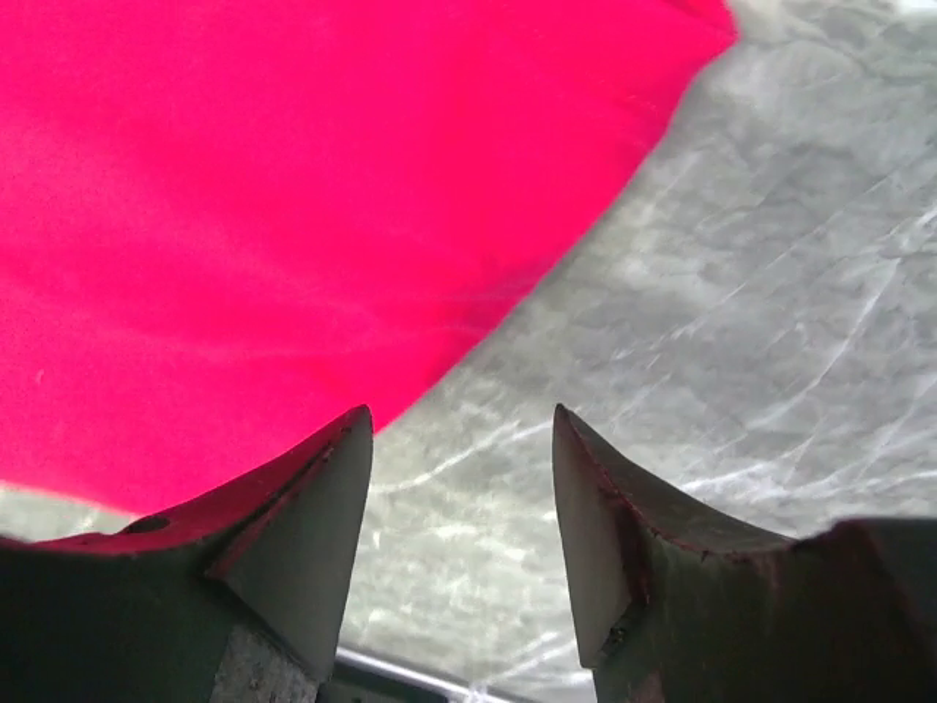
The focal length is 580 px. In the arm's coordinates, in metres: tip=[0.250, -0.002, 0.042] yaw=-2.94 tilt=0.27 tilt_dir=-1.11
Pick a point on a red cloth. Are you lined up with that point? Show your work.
Red cloth: pixel (274, 205)
Spot straight below the gripper: (471, 348)
Offset right in the picture ≈ -0.051 m
Offset up in the picture ≈ 0.045 m
Picture right, in the arm's axes = (cos(yaw), sin(yaw)) = (cos(-2.94), sin(-2.94)) = (-0.980, -0.200)
Picture up, in the arm's axes = (-sin(yaw), cos(yaw)) = (0.200, -0.980)
Move = offset right × picture right + offset up × picture up = -0.051 × (-0.980, -0.200) + 0.045 × (0.200, -0.980) = (0.059, -0.034) m
Goal = tip + move = (0.250, -0.002) + (0.059, -0.034) = (0.309, -0.036) m
Length of the move = √(0.059² + (-0.034)²) = 0.068 m
Lined up (within 0.02 m)? 0.068 ≥ 0.02, so no
